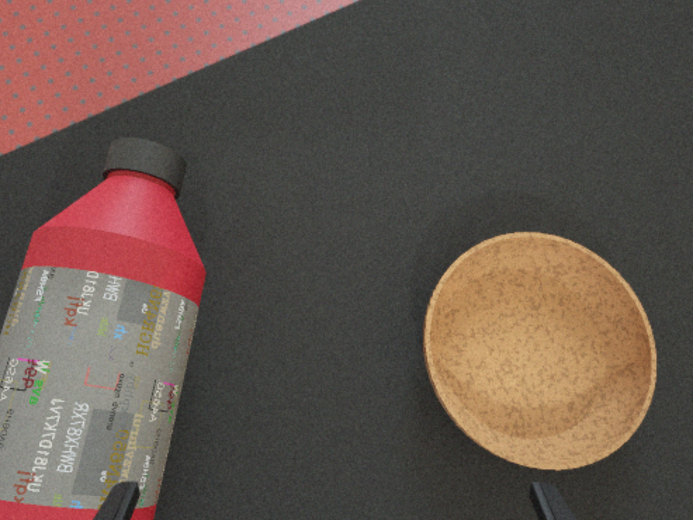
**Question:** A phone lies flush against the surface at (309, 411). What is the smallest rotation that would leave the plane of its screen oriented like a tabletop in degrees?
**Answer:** 0

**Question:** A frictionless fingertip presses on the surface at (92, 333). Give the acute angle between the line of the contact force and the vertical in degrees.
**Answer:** 14

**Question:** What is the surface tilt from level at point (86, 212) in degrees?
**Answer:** 37

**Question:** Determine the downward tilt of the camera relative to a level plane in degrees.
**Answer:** 72

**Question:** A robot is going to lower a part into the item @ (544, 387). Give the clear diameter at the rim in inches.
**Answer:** 4

